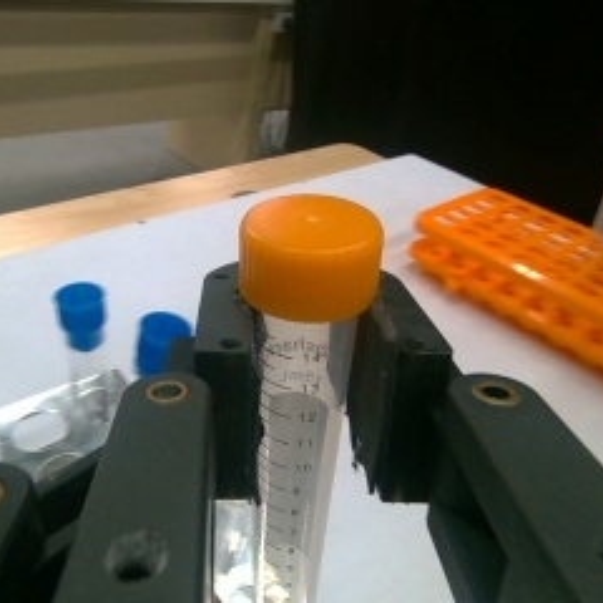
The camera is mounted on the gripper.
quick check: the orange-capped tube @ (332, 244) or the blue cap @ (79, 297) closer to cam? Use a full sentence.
Looking at the orange-capped tube @ (332, 244) and the blue cap @ (79, 297), what sits nearer the lens is the orange-capped tube.
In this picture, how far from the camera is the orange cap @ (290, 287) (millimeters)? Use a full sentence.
From the lens, the orange cap @ (290, 287) is about 86mm away.
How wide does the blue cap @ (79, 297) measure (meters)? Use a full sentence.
The span of the blue cap @ (79, 297) from edge to edge is 0.014m.
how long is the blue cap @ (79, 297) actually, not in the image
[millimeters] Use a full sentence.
The true length of the blue cap @ (79, 297), not its pixel size, is 22mm.
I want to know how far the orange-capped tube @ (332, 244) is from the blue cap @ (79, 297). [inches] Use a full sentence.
A string stretched from the orange-capped tube @ (332, 244) to the blue cap @ (79, 297) would measure 4.5in.
